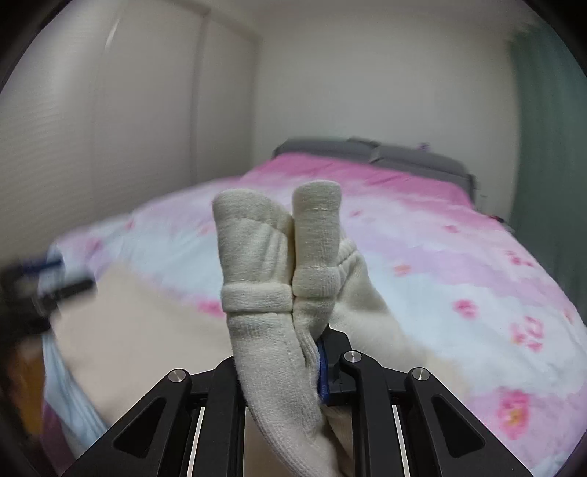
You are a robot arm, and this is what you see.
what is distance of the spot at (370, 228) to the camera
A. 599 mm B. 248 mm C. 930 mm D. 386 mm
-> A
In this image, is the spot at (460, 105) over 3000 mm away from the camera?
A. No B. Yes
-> A
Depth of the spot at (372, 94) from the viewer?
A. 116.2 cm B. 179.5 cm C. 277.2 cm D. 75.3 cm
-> B
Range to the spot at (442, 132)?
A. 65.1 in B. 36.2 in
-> A
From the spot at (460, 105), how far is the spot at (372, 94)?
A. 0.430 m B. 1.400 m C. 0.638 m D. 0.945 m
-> D
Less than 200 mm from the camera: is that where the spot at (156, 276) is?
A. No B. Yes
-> A
